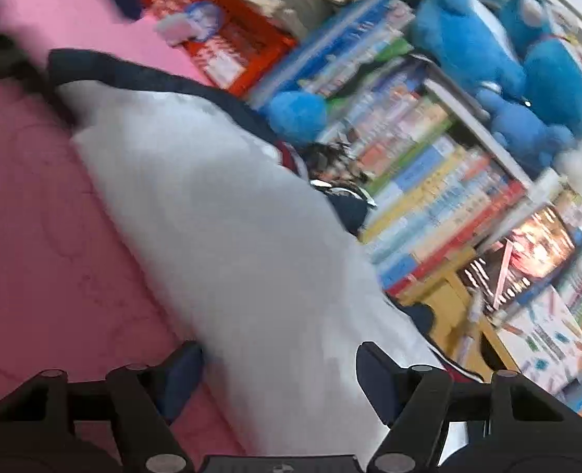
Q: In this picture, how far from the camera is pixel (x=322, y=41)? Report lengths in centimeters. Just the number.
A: 49.9
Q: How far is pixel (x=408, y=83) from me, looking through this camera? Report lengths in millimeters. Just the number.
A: 483
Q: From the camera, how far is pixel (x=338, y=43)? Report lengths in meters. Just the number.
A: 0.491
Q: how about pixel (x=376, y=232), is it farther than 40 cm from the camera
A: yep
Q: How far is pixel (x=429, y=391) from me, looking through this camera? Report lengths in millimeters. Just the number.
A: 82
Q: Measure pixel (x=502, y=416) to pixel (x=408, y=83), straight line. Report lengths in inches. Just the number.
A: 19.6
